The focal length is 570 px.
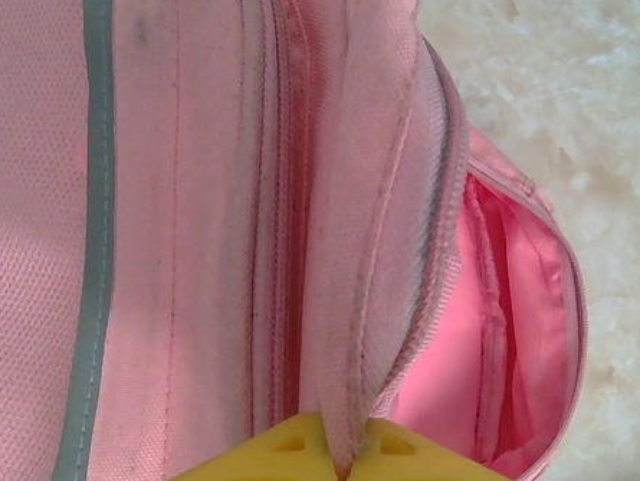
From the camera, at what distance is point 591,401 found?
357mm

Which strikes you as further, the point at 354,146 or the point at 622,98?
the point at 622,98

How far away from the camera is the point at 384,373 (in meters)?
0.080

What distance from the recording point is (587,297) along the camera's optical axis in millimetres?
368

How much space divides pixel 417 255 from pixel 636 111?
1.292 ft

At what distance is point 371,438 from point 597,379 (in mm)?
334

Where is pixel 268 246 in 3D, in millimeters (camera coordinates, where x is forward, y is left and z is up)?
(120, 11, -1)

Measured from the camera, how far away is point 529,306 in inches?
12.02

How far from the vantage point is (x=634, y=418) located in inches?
14.18

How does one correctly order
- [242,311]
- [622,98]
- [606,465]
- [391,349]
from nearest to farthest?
1. [391,349]
2. [242,311]
3. [606,465]
4. [622,98]

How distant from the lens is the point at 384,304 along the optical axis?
0.082 metres

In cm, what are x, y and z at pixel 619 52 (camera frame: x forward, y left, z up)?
(40.5, -21.9, 13.8)

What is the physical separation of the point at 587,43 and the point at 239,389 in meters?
0.394

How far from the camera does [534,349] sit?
0.306 m

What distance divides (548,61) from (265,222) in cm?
34.6

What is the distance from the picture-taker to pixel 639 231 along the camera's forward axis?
384mm

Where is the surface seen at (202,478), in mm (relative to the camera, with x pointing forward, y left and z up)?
(71, 15, -30)

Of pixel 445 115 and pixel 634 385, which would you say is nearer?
pixel 445 115

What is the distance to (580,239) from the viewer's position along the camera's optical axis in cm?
37.5

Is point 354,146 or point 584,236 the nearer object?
point 354,146

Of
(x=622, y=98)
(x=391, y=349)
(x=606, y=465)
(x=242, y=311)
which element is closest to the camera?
(x=391, y=349)

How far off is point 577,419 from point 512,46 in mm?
254
